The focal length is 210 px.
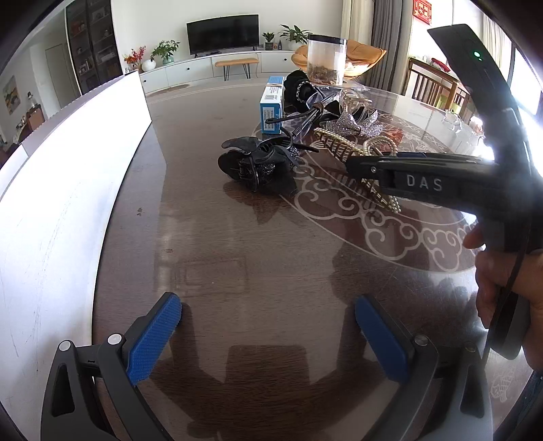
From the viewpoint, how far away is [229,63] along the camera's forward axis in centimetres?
179.0

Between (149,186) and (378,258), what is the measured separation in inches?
8.21

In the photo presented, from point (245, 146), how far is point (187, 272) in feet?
0.342

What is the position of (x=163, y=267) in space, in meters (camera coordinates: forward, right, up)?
(0.129, -0.070, -0.022)

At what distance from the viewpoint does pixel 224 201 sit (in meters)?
0.162

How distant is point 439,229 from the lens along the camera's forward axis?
145 mm

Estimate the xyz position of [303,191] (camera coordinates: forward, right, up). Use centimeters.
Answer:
(16.8, 3.0, 3.6)

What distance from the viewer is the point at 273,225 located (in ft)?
0.487

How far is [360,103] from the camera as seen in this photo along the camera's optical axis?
200 mm

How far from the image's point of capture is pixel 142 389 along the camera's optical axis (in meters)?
0.082

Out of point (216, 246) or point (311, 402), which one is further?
point (216, 246)

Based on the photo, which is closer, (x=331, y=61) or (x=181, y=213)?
(x=181, y=213)

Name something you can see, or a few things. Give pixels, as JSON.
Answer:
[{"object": "long white bin wall", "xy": [68, 162]}]

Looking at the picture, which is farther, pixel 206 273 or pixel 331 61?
pixel 331 61

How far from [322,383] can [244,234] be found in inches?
4.22

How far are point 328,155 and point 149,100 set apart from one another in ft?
1.512

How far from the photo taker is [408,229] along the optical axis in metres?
0.145

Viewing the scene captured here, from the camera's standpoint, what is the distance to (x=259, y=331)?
0.107 metres
